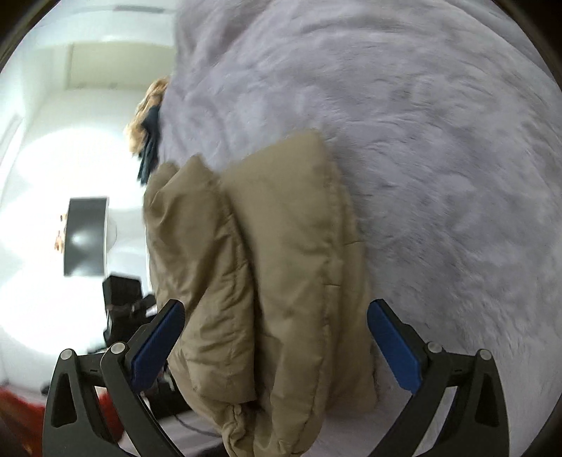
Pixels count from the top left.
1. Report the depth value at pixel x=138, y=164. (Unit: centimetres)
approximately 184.2 centimetres
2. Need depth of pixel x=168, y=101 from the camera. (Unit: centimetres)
approximately 69.4 centimetres
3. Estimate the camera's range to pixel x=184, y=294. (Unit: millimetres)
approximately 143 millimetres
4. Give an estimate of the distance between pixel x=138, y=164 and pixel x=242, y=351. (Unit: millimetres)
approximately 2385 millimetres
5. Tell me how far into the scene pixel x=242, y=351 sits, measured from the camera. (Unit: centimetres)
approximately 12.8 centimetres
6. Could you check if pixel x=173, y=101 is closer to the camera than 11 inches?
no
